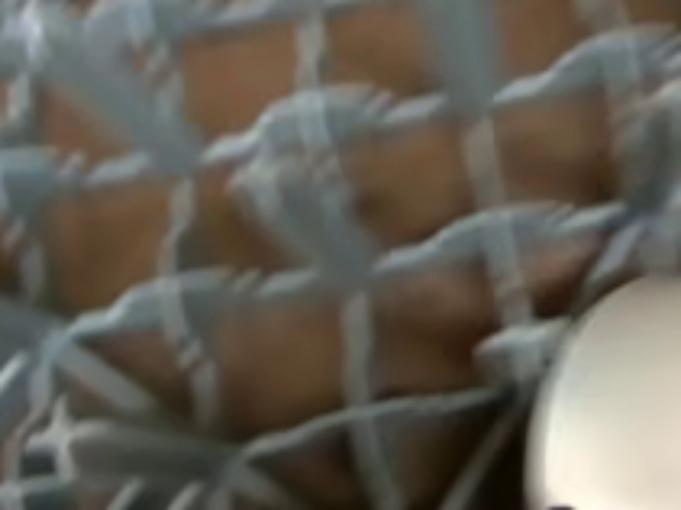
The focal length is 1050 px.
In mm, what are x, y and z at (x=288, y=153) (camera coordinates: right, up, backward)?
(-12, 26, -273)

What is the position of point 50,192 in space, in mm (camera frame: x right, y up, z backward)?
(-70, 16, -287)

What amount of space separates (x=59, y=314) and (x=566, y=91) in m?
0.14

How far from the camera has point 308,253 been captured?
0.884 ft

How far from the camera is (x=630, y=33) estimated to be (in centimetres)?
26.5

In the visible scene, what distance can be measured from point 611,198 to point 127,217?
4.77 inches

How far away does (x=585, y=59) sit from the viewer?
264 millimetres

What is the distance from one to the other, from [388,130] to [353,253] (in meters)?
0.03

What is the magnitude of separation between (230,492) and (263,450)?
0.039ft

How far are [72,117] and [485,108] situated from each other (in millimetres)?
105

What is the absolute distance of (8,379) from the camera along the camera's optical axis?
272 millimetres

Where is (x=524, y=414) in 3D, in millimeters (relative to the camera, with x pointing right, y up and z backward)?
(43, -37, -245)

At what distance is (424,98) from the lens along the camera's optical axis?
269 mm

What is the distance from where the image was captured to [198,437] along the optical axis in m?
0.26

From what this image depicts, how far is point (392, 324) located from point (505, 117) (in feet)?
0.20

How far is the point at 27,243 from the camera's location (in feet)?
0.94

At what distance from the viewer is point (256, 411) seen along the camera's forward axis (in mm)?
266

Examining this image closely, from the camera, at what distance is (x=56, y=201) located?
287 mm
